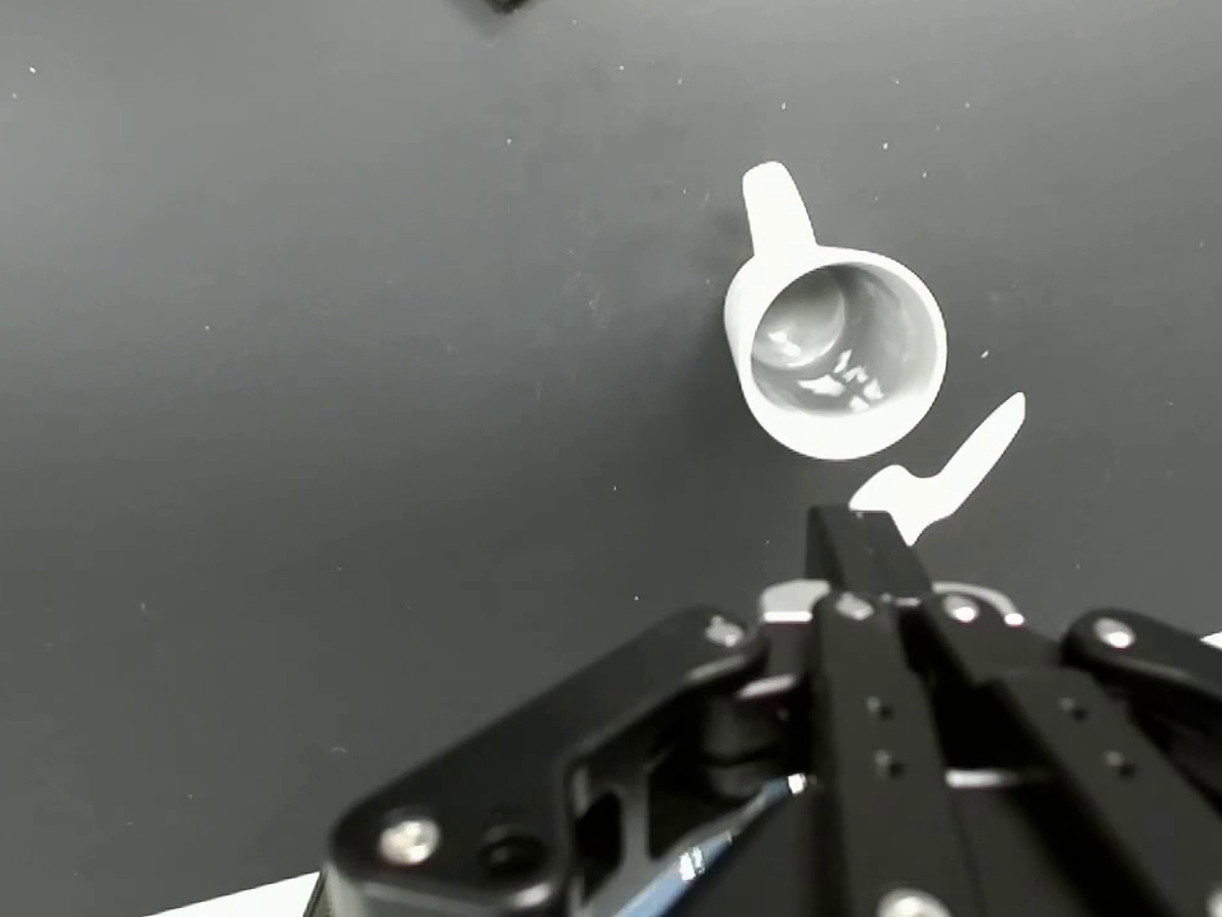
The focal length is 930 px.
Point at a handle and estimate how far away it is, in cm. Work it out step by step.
Position in the image: (778, 218)
Opposite edges: (769, 161), (785, 248)
Span in pixels = sqrt((785 - 769)**2 + (248 - 161)**2) = 88 px
Physical span ~ 3.6 cm
Distance = focal length * physical span / span in pixels = 930 * 3.6 / 88 = 38.0 cm
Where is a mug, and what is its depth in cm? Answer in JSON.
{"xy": [834, 322], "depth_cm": 49.7}
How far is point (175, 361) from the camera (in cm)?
48.4
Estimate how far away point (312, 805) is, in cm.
57.5
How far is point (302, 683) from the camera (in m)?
0.549
